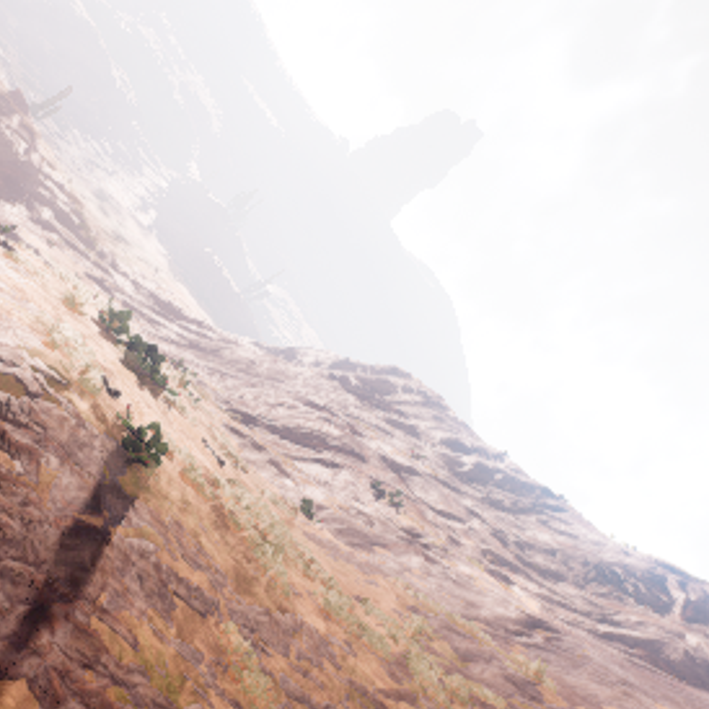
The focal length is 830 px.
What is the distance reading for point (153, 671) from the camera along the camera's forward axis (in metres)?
6.77

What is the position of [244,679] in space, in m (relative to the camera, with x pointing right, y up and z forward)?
(-1.13, -3.25, 8.01)

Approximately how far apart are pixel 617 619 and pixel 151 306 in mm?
32762

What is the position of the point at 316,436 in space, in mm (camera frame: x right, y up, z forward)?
(-1638, -3126, 31213)

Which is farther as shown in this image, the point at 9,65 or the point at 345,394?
the point at 9,65

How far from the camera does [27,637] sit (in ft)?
19.0

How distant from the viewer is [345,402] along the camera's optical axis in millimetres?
47035

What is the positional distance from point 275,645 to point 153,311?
148ft

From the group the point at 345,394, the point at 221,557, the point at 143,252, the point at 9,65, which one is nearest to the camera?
the point at 221,557

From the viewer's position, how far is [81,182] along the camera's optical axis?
227 feet

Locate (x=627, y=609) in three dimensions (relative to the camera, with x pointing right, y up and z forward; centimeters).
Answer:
(1041, -1031, 3535)

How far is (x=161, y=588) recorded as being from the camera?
7.71m

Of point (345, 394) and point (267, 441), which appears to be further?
point (345, 394)

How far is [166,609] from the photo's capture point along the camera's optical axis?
759 centimetres

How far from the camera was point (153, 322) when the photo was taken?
50461 millimetres

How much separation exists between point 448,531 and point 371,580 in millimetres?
16103

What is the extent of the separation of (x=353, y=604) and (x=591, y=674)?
10.2 meters

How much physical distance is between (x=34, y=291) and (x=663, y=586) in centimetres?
3316

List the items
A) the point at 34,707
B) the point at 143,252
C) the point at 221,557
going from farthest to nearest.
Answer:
the point at 143,252
the point at 221,557
the point at 34,707

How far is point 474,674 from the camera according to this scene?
14304 millimetres

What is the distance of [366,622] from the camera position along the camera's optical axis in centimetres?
1241

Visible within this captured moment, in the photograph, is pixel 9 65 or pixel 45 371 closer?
pixel 45 371

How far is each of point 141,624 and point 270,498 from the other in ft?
27.3
